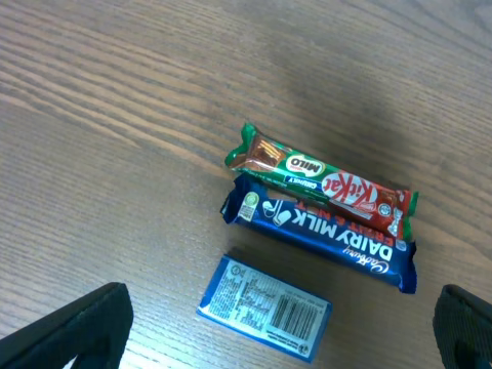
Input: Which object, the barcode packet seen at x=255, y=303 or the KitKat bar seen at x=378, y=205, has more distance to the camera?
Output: KitKat bar
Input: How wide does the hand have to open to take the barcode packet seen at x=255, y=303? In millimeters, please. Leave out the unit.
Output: 38
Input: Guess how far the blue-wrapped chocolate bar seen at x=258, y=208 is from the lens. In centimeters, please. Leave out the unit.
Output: 22.6
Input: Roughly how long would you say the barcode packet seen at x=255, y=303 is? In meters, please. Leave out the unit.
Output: 0.075
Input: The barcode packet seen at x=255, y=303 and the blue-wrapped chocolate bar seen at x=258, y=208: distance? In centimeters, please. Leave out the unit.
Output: 6.1
